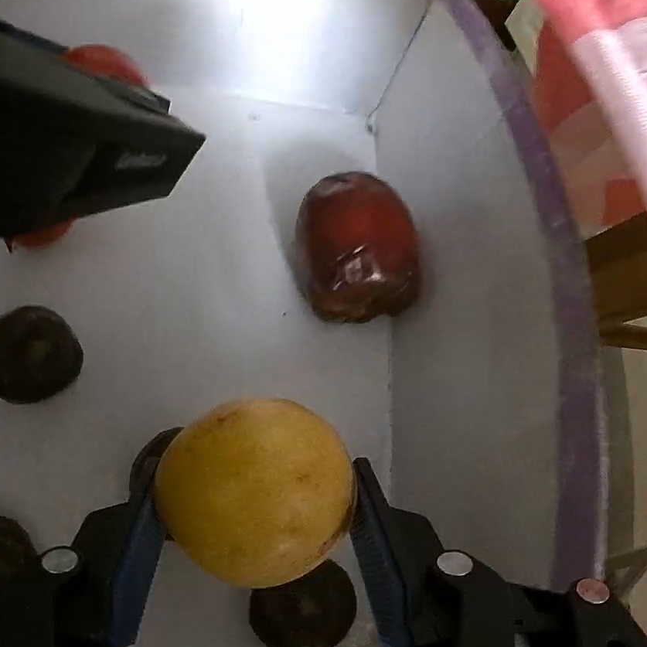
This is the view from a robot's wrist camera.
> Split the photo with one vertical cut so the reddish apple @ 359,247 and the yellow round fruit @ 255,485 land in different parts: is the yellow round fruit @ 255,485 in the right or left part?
left
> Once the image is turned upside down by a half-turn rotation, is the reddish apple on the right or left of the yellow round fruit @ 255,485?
left
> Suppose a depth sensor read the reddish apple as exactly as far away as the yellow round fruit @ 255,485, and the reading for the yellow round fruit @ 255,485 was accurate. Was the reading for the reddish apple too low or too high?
too low
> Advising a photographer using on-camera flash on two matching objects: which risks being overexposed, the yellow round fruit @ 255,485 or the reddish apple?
the yellow round fruit
